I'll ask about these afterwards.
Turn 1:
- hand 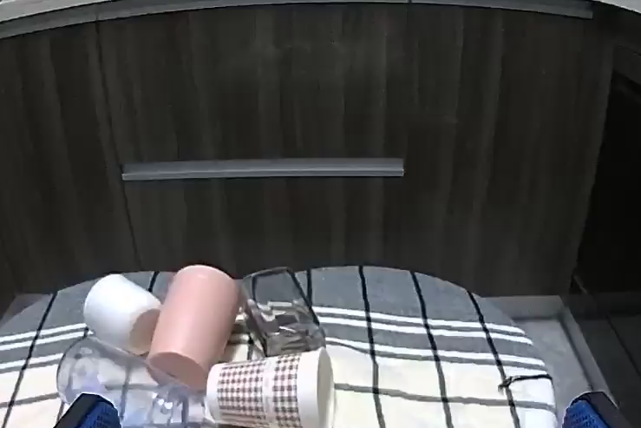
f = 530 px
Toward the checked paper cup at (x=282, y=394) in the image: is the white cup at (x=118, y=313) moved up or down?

Down.

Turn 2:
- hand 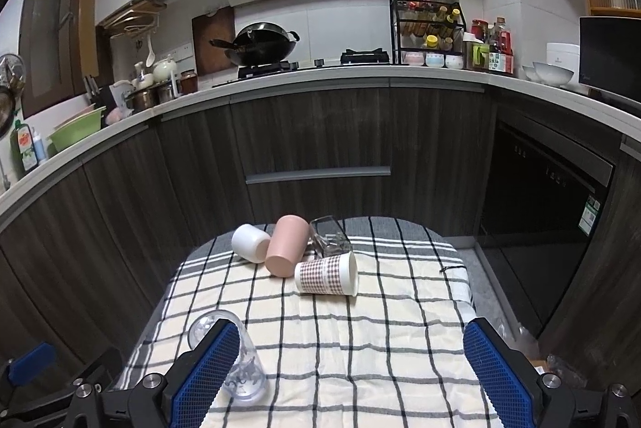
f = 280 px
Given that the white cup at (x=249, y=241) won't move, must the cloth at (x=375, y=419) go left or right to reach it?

Left.

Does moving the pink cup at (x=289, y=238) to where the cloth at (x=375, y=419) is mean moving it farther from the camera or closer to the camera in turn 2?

Closer.

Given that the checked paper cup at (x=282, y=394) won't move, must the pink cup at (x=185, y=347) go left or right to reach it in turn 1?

Right.

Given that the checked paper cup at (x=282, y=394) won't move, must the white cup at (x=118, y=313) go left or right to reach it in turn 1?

Right.

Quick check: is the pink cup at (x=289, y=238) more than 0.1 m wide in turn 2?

No.

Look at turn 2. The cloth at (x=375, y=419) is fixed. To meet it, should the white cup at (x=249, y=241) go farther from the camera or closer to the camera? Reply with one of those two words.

Closer.

